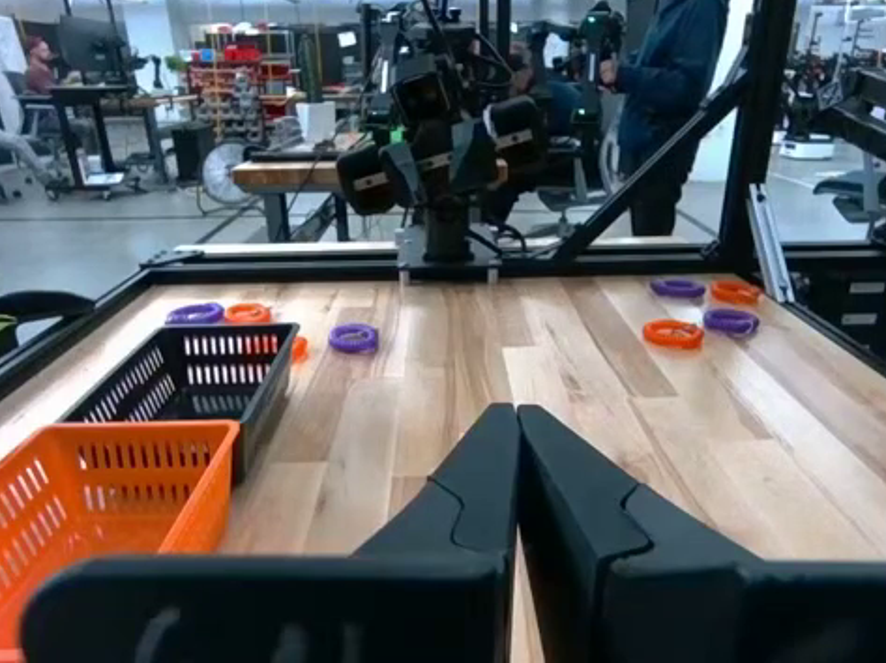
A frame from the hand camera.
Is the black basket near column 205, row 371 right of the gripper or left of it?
Left
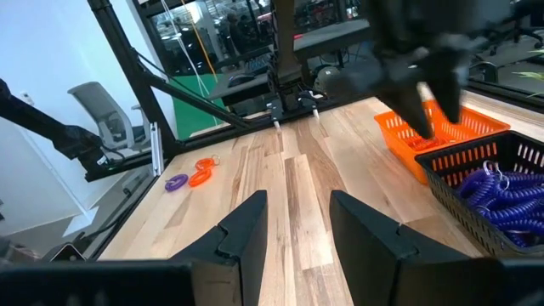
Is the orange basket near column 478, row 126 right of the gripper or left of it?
Right
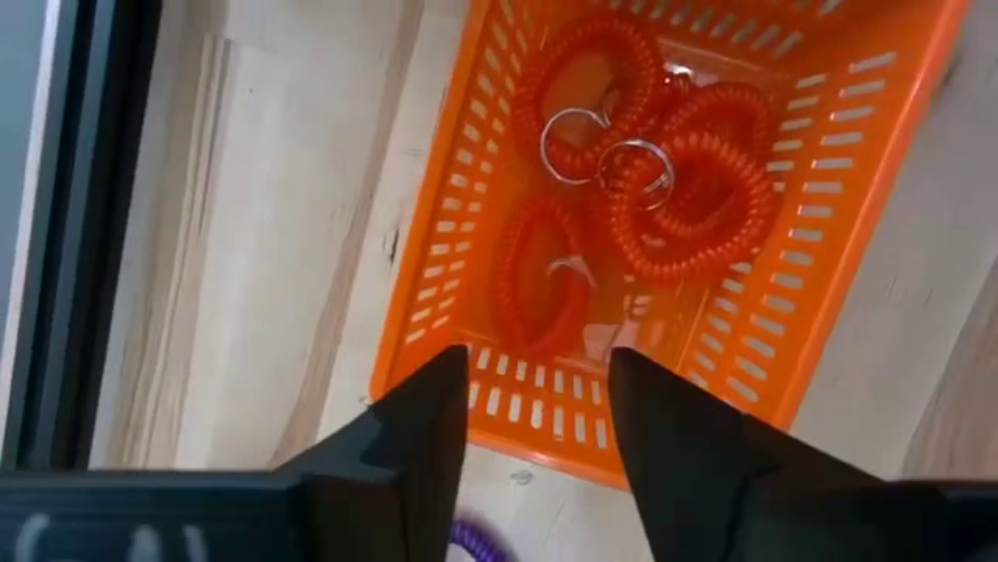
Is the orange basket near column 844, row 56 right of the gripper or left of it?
Right
